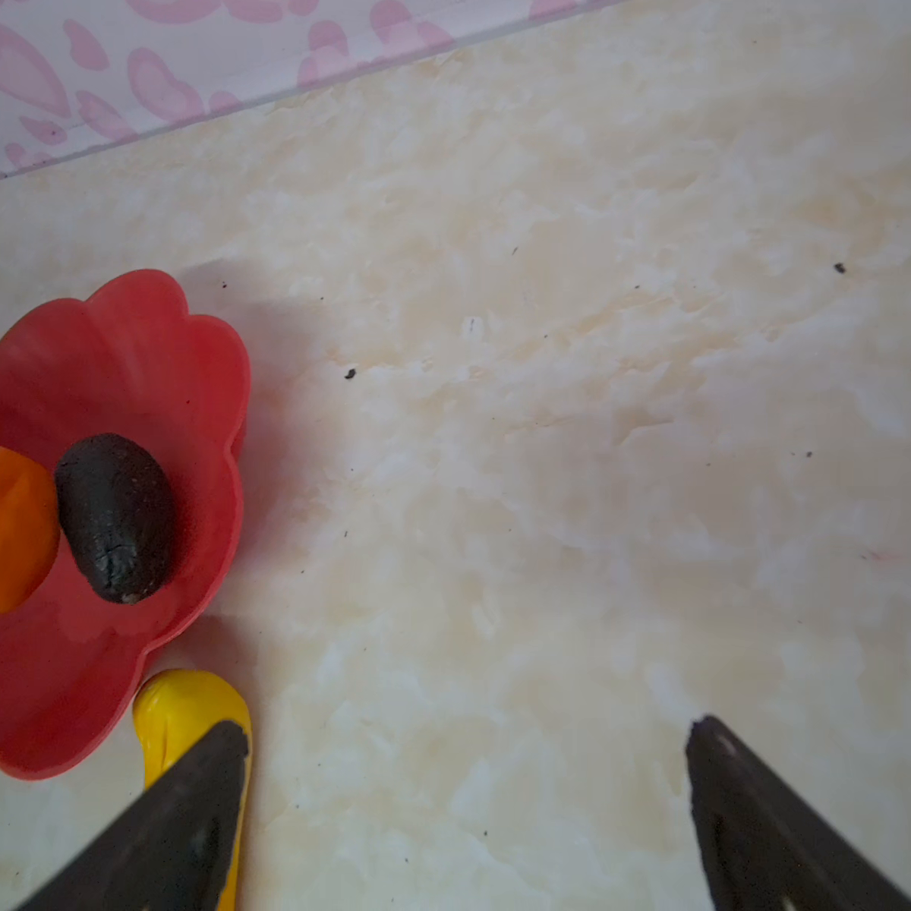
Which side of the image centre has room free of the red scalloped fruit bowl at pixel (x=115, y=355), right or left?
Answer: right
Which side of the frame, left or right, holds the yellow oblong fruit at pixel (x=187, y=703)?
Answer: left
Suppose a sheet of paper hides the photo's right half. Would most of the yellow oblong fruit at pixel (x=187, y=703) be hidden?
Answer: no
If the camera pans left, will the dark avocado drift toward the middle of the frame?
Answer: yes
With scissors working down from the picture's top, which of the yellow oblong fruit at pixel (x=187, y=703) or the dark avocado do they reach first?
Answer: the dark avocado
